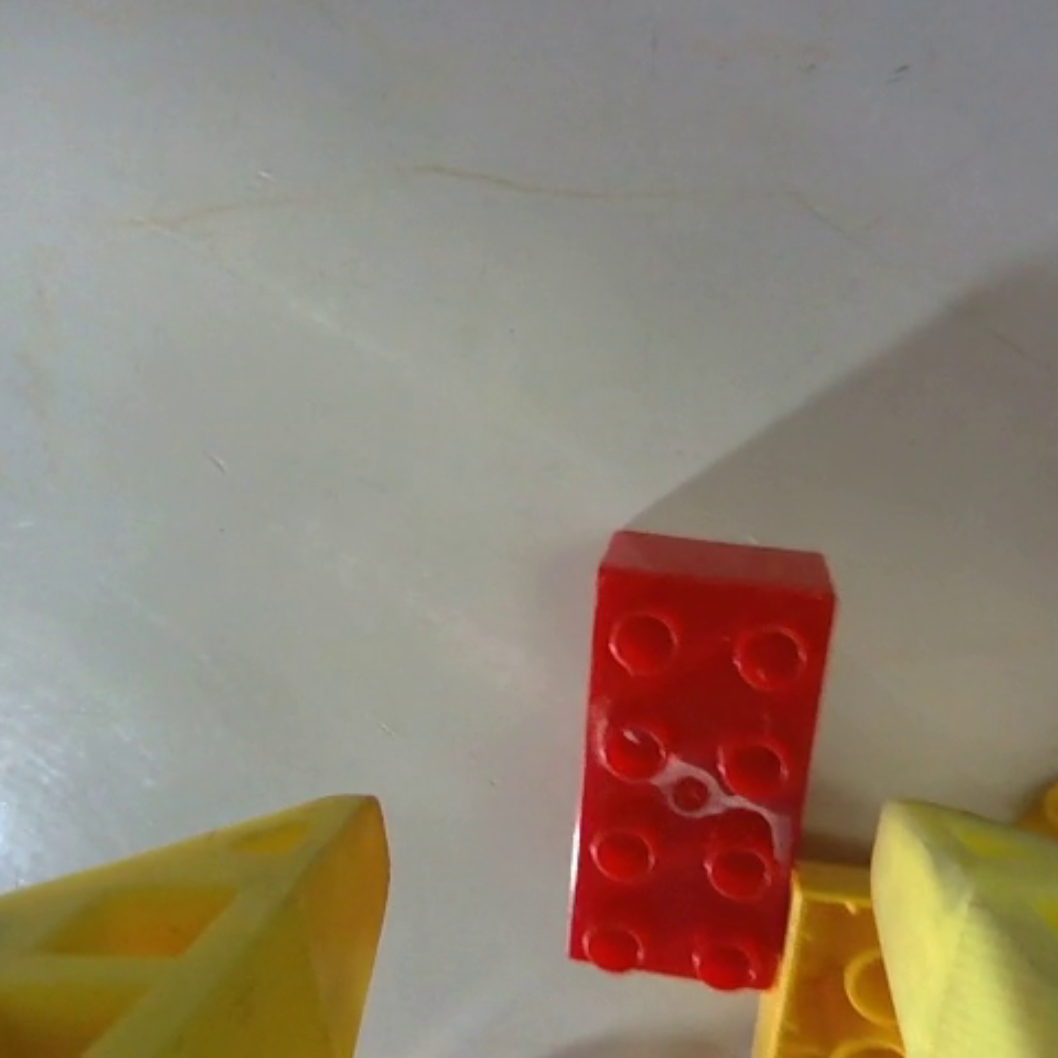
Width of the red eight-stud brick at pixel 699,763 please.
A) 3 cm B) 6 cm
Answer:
A
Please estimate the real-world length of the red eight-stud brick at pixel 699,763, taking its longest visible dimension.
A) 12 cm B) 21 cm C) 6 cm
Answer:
C
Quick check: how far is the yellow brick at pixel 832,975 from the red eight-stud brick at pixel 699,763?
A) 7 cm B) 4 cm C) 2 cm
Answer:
B
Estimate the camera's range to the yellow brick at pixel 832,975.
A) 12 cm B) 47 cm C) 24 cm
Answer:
A
